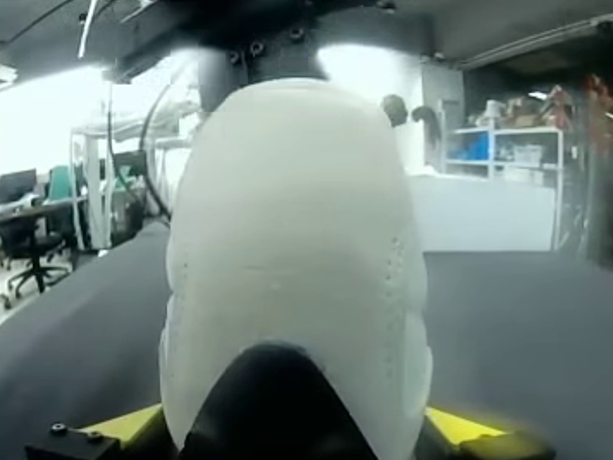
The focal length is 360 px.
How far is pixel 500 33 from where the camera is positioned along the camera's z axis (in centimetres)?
353.2

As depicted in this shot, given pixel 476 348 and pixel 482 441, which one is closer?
pixel 482 441

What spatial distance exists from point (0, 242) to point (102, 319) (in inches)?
118.93

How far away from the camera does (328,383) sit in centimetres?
6.7

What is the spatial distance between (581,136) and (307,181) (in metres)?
3.632

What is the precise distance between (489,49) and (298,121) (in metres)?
5.157

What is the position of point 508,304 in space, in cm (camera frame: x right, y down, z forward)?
(17.2, 5.7, 26.9)

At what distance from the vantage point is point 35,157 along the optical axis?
12.199 ft

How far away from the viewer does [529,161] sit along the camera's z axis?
3204mm

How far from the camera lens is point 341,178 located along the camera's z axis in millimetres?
76

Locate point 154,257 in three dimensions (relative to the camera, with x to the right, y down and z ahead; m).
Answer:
(-0.195, 0.031, 0.436)

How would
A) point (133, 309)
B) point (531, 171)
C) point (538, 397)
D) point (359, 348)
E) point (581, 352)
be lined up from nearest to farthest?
point (359, 348)
point (538, 397)
point (581, 352)
point (133, 309)
point (531, 171)

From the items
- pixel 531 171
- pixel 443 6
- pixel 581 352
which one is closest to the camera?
pixel 581 352

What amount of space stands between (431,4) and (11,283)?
568.4 centimetres

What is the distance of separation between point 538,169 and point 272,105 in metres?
3.832

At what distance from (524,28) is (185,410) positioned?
15.232 feet

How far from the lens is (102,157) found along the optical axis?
1.964 meters

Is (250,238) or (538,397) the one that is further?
(538,397)

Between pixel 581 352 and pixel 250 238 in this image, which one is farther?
pixel 581 352

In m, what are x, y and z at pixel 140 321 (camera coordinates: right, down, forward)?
(-0.121, 0.063, 0.239)

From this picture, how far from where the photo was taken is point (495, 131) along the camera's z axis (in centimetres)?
376.9

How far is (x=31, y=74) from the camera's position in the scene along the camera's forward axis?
10.914 ft

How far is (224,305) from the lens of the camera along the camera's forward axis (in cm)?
7.3
